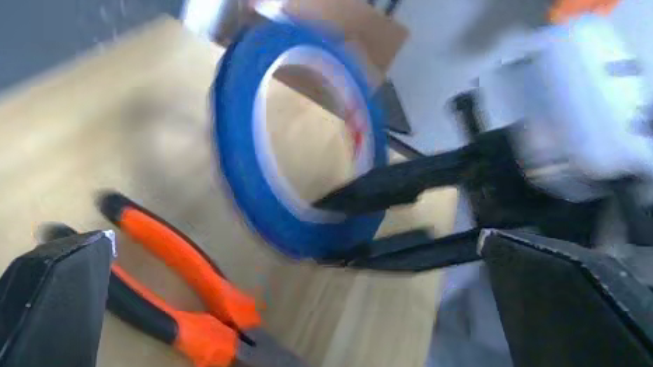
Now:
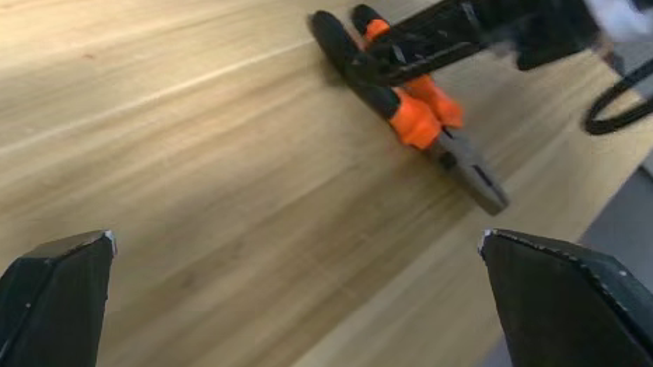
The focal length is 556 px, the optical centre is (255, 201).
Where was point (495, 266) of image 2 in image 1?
on the gripper
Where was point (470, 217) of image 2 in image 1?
out of view
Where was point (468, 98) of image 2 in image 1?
[263, 262]
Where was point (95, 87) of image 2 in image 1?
out of view
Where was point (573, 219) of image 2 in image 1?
out of view
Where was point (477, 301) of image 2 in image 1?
out of view
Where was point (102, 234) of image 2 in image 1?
on the gripper
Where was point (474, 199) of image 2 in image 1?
out of view
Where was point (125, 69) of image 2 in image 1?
out of view
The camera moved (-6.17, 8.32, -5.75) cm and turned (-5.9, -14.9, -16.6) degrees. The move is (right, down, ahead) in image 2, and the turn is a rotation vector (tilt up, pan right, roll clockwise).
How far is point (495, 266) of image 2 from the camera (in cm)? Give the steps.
In image 1: it moves with the camera, so can't triangulate
Depth by eye ≈ 10.3 cm
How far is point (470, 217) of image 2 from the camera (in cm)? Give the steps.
In image 1: out of view, so can't triangulate
Depth by eye ≈ 30.5 cm
